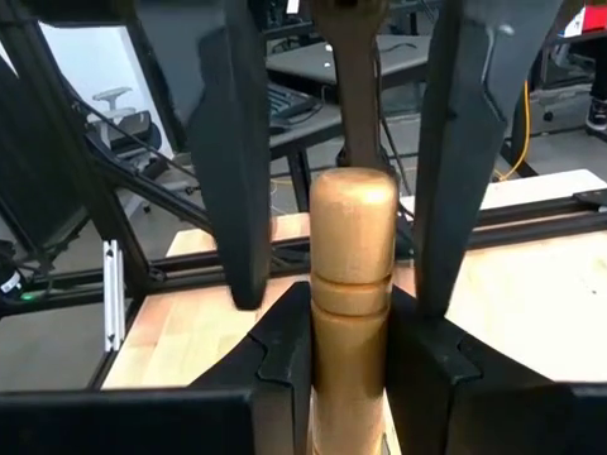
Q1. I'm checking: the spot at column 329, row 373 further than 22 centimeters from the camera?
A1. no

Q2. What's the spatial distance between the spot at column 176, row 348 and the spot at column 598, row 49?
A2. 296.2 centimeters

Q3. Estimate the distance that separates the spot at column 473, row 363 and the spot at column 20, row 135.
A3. 307.1 centimeters

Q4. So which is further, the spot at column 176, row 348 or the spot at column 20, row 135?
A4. the spot at column 20, row 135

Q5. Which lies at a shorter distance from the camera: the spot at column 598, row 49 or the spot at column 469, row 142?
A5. the spot at column 469, row 142

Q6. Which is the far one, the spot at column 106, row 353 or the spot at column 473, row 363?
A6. the spot at column 106, row 353

